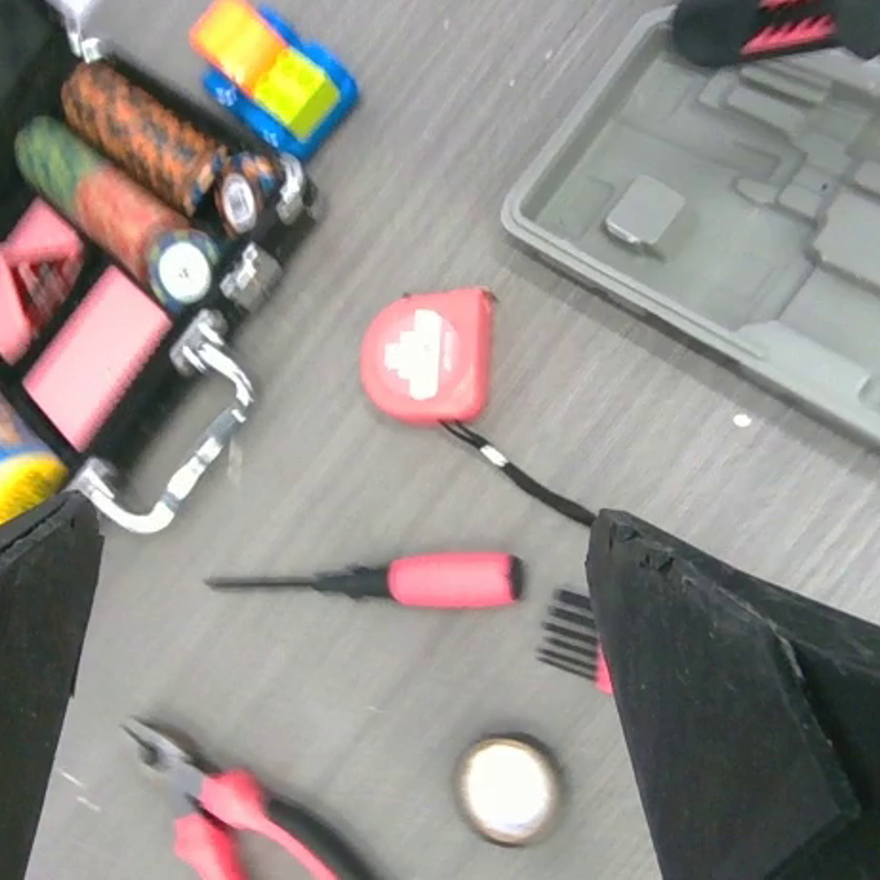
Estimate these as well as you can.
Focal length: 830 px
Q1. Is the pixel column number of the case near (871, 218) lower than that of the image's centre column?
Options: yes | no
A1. no

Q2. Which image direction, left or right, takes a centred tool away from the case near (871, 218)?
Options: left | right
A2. left

